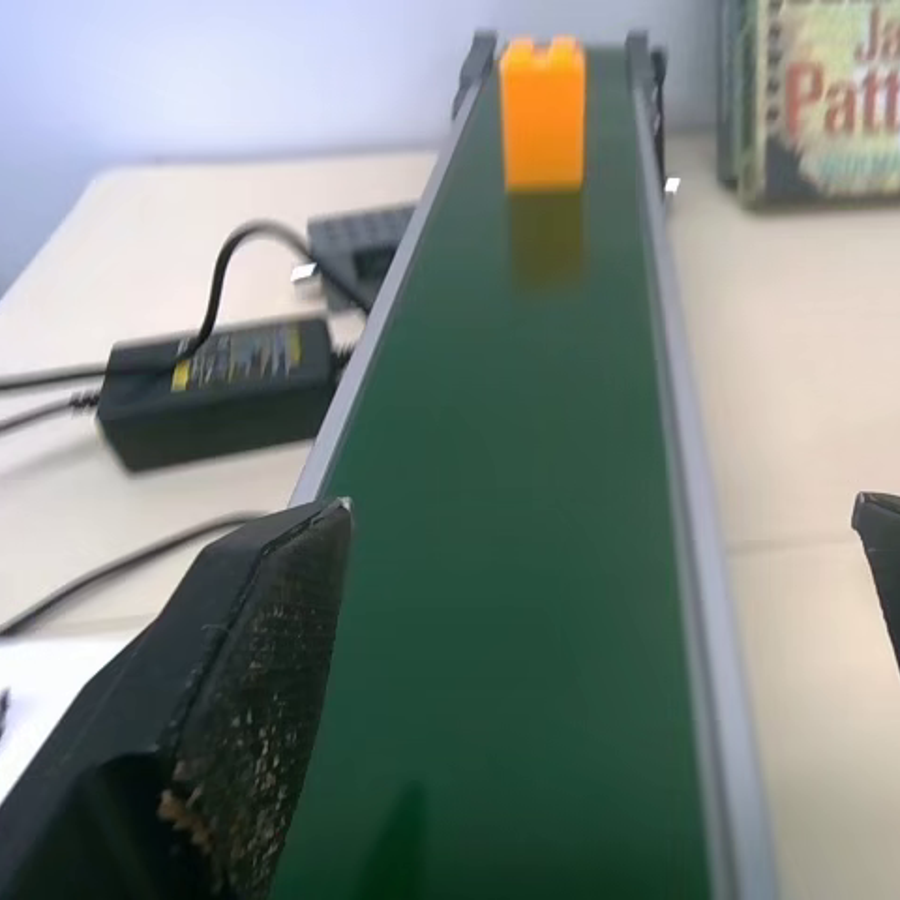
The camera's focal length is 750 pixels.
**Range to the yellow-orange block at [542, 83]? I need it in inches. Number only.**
11.5

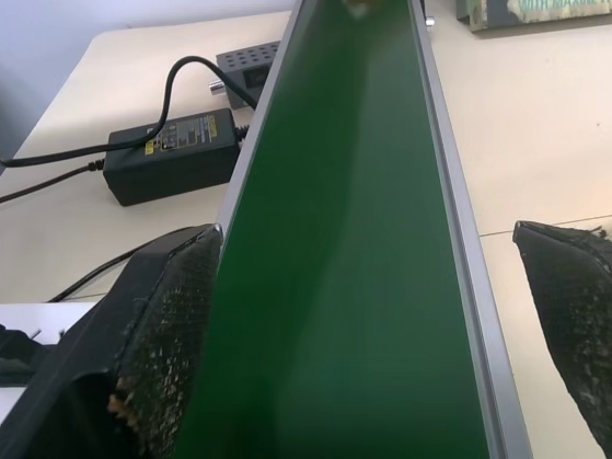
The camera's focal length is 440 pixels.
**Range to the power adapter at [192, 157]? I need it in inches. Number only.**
11.6

